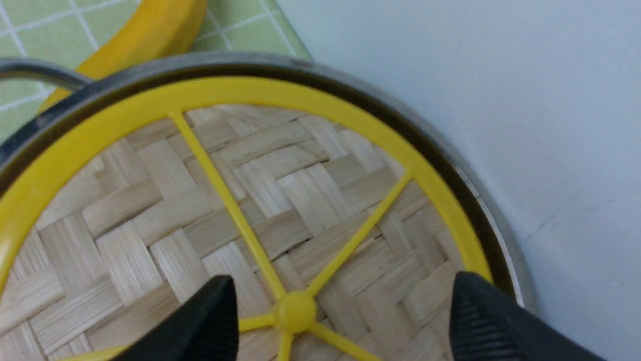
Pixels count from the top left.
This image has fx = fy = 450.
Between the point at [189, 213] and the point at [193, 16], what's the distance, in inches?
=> The vector from the point at [189, 213] to the point at [193, 16] has a length of 6.2in.
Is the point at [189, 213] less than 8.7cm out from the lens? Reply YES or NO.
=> NO
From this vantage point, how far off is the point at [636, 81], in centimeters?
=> From the viewpoint of this photo, the point at [636, 81] is 13.8cm away.
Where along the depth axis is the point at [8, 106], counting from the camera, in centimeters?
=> The z-distance from the camera to the point at [8, 106] is 21.9cm.
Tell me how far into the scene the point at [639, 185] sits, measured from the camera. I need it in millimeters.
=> Relative to the camera, the point at [639, 185] sits at a depth of 154mm.
